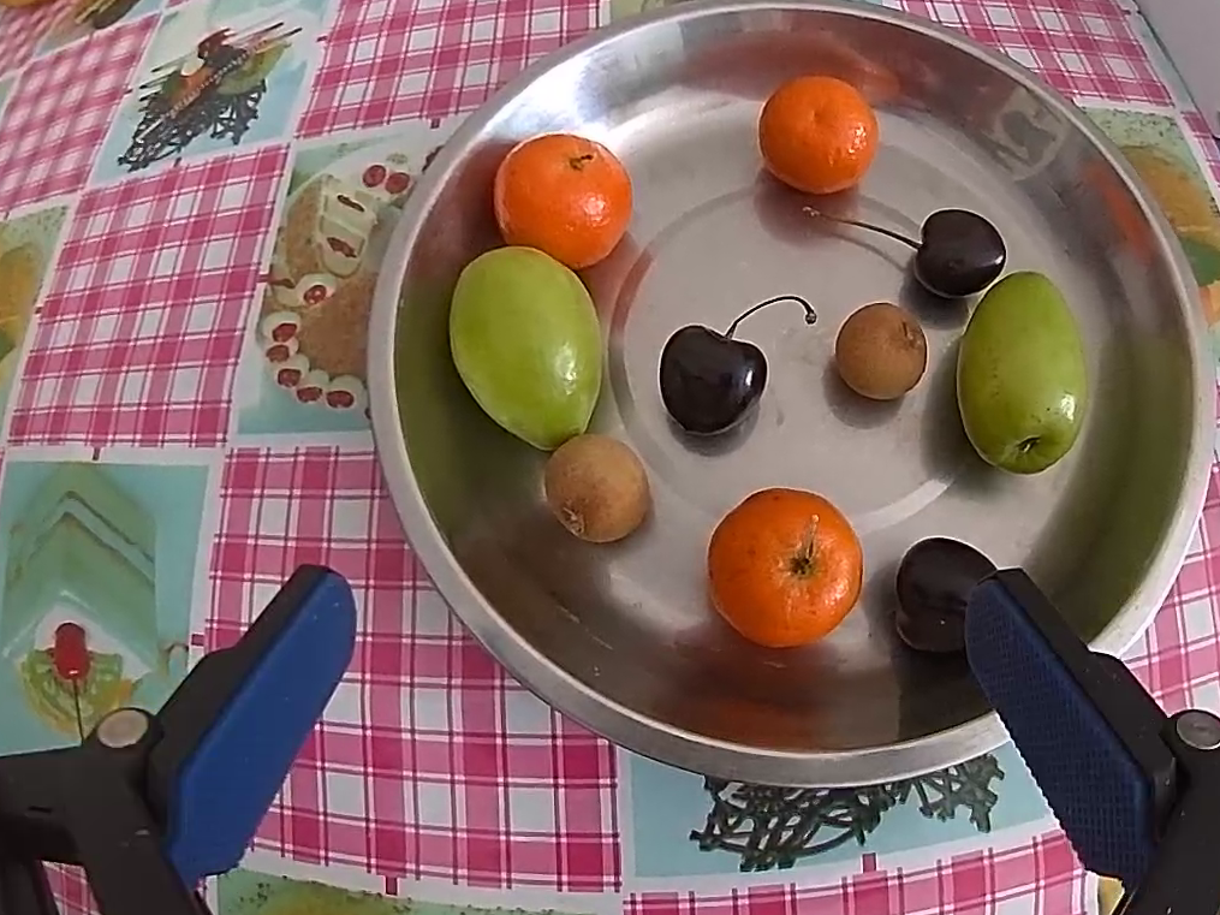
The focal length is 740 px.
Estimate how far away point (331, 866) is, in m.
0.15
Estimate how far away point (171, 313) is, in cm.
23.1
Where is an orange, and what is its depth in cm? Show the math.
Pixel: (784, 557)
Endpoints: (785, 488), (785, 646)
Span in pixels = 646 − 488 = 158 px
True span ≈ 3.7 cm
Distance = focal length × true span ÷ span in pixels = 740 × 3.7 ÷ 158 = 17.3 cm
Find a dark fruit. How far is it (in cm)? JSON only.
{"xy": [938, 572], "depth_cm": 16.0}
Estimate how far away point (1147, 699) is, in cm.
6.6
